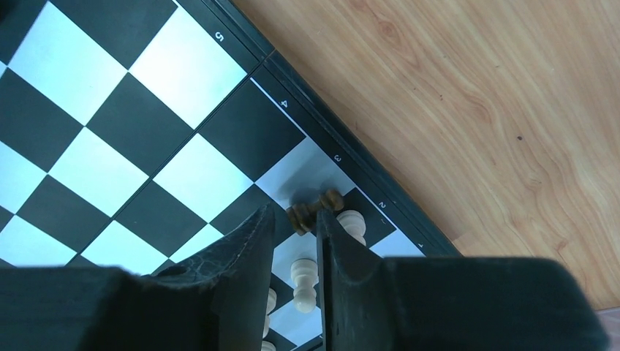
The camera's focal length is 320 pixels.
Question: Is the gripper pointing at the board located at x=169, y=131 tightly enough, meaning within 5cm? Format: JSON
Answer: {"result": false}

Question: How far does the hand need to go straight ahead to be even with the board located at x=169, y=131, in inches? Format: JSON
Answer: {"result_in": 1.0}

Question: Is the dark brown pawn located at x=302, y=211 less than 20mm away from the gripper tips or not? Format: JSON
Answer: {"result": true}

